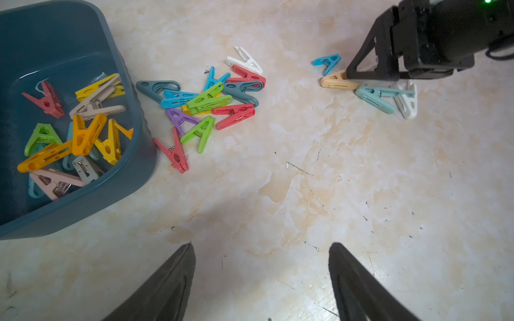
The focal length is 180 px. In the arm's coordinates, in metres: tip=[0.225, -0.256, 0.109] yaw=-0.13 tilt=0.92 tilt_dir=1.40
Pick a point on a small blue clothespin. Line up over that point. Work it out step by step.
Small blue clothespin: at (329, 60)
Going straight down, the gripper lands at: (252, 252)
Offset right in the picture ≈ 0.120 m
Offset up in the picture ≈ 0.256 m
Picture right, in the arm's axes = (cos(yaw), sin(yaw)) = (cos(-0.13), sin(-0.13)) = (0.992, -0.130)
Picture up, in the arm's axes = (-sin(yaw), cos(yaw)) = (0.130, 0.992)
Move = offset right × picture right + offset up × picture up = 0.120 × (0.992, -0.130) + 0.256 × (0.130, 0.992) = (0.152, 0.238) m
New position = tip + move = (0.225, -0.256) + (0.152, 0.238) = (0.377, -0.018) m
Length of the move = √(0.152² + 0.238²) = 0.282 m
Lined up to begin with (within 0.02 m)? 0.282 ≥ 0.02, so no
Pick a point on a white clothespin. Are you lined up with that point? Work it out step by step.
White clothespin: at (250, 65)
Going straight down, the gripper lands at: (252, 252)
Offset right in the picture ≈ -0.005 m
Offset up in the picture ≈ 0.232 m
Picture right, in the arm's axes = (cos(yaw), sin(yaw)) = (cos(-0.13), sin(-0.13)) = (0.992, -0.130)
Picture up, in the arm's axes = (-sin(yaw), cos(yaw)) = (0.130, 0.992)
Move = offset right × picture right + offset up × picture up = -0.005 × (0.992, -0.130) + 0.232 × (0.130, 0.992) = (0.025, 0.231) m
New position = tip + move = (0.225, -0.256) + (0.025, 0.231) = (0.250, -0.025) m
Length of the move = √(0.025² + 0.231²) = 0.232 m
Lined up (within 0.02 m)? 0.232 ≥ 0.02, so no
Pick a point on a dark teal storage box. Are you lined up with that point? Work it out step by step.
Dark teal storage box: at (57, 45)
Going straight down, the gripper lands at: (252, 252)
Offset right in the picture ≈ -0.263 m
Offset up in the picture ≈ 0.232 m
Picture right, in the arm's axes = (cos(yaw), sin(yaw)) = (cos(-0.13), sin(-0.13)) = (0.992, -0.130)
Picture up, in the arm's axes = (-sin(yaw), cos(yaw)) = (0.130, 0.992)
Move = offset right × picture right + offset up × picture up = -0.263 × (0.992, -0.130) + 0.232 × (0.130, 0.992) = (-0.231, 0.264) m
New position = tip + move = (0.225, -0.256) + (-0.231, 0.264) = (-0.006, 0.008) m
Length of the move = √((-0.231)² + 0.264²) = 0.351 m
Lined up (within 0.02 m)? 0.351 ≥ 0.02, so no
